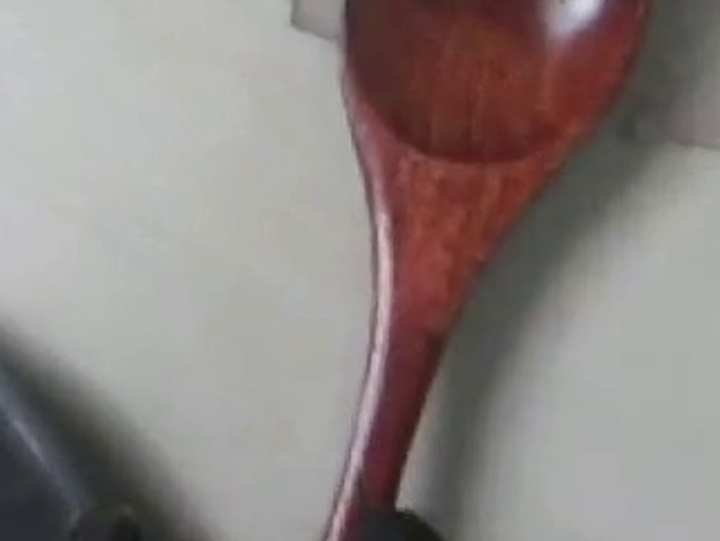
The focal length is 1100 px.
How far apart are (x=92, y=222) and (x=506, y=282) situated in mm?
59

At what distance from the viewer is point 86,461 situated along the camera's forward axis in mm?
147

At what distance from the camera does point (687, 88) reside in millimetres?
159

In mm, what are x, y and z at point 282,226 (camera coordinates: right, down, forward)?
(-11, -6, 155)

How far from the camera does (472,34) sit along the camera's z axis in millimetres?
150

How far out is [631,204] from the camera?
0.155 m

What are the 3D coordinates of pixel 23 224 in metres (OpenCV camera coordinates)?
(-0.048, -0.007, 0.156)

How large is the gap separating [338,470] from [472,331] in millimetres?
26

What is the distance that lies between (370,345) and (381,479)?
0.057ft

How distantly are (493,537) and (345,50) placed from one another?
6.7cm

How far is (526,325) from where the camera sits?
15.1 centimetres

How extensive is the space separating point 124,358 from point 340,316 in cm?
3.1

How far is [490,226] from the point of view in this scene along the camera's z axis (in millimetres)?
143

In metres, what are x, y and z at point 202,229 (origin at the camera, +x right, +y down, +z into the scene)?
(-0.022, -0.006, 0.155)

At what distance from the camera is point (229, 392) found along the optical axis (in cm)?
14.9

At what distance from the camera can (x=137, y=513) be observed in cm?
14.5

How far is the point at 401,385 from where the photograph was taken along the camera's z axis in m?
0.138
